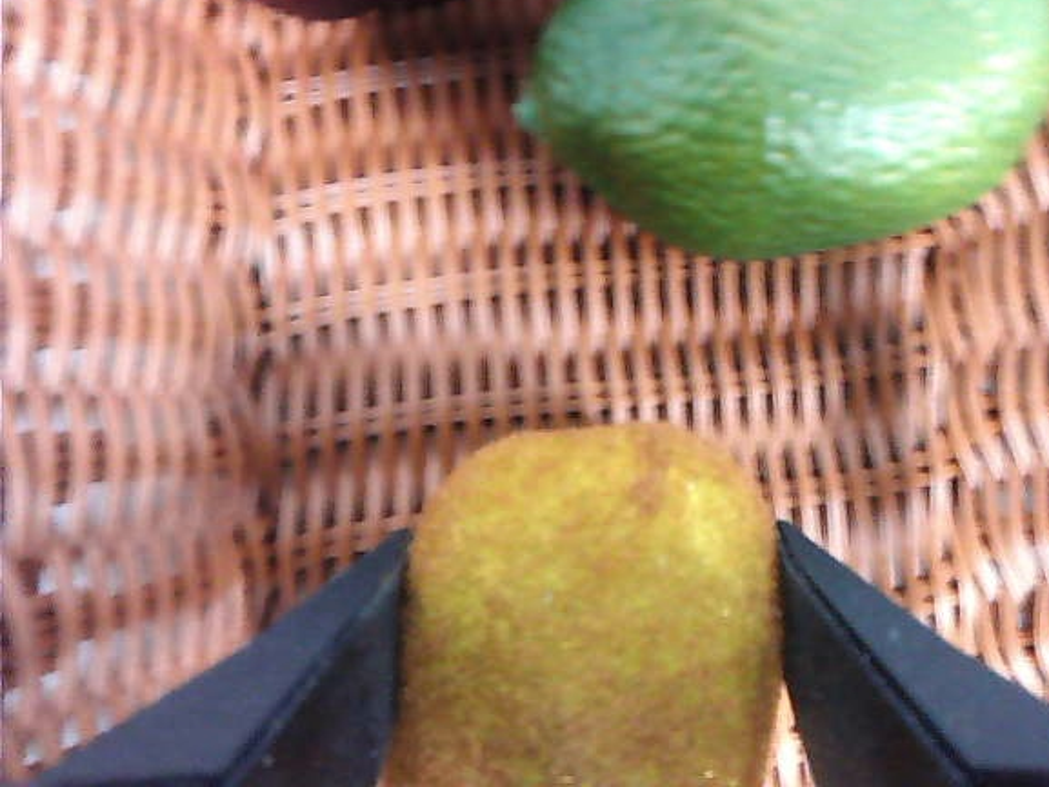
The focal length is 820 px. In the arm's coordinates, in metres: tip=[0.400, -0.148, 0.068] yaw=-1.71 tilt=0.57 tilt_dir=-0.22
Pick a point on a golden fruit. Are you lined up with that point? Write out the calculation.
Golden fruit: pixel (591, 613)
Where the gripper would land: (602, 550)
Gap right in the picture ≈ -0.003 m
Gap up in the picture ≈ -0.006 m
Picture right, in the arm's axes = (cos(yaw), sin(yaw)) = (cos(-1.71), sin(-1.71)) = (-0.139, -0.990)
Picture up, in the arm's axes = (-sin(yaw), cos(yaw)) = (0.990, -0.139)
Move = gap right × picture right + gap up × picture up = -0.003 × (-0.139, -0.990) + (-0.006) × (0.990, -0.139) = (-0.006, 0.004) m
New position = tip + move = (0.400, -0.148) + (-0.006, 0.004) = (0.394, -0.144) m
Length of the move = √((-0.006)² + 0.004²) = 0.007 m
Lined up (within 0.02 m)? 0.007 < 0.02, so yes
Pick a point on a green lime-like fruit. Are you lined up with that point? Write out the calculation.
Green lime-like fruit: pixel (800, 80)
Where the gripper would land: (602, 550)
Gap right in the picture ≈ 0.026 m
Gap up in the picture ≈ 0.064 m
Picture right, in the arm's axes = (cos(yaw), sin(yaw)) = (cos(-1.71), sin(-1.71)) = (-0.139, -0.990)
Picture up, in the arm's axes = (-sin(yaw), cos(yaw)) = (0.990, -0.139)
Move = gap right × picture right + gap up × picture up = 0.026 × (-0.139, -0.990) + 0.064 × (0.990, -0.139) = (0.060, -0.035) m
New position = tip + move = (0.400, -0.148) + (0.060, -0.035) = (0.460, -0.183) m
Length of the move = √(0.060² + (-0.035)²) = 0.069 m
Lined up (within 0.02 m)? 0.069 ≥ 0.02, so no
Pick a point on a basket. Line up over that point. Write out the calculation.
Basket: pixel (219, 371)
Where the gripper would land: (602, 550)
Gap right in the picture ≈ -0.066 m
Gap up in the picture ≈ 0.030 m
Picture right, in the arm's axes = (cos(yaw), sin(yaw)) = (cos(-1.71), sin(-1.71)) = (-0.139, -0.990)
Picture up, in the arm's axes = (-sin(yaw), cos(yaw)) = (0.990, -0.139)
Move = gap right × picture right + gap up × picture up = -0.066 × (-0.139, -0.990) + 0.030 × (0.990, -0.139) = (0.039, 0.061) m
New position = tip + move = (0.400, -0.148) + (0.039, 0.061) = (0.439, -0.087) m
Length of the move = √(0.039² + 0.061²) = 0.072 m
Lined up before the move (within 0.02 m)? 0.072 ≥ 0.02, so no
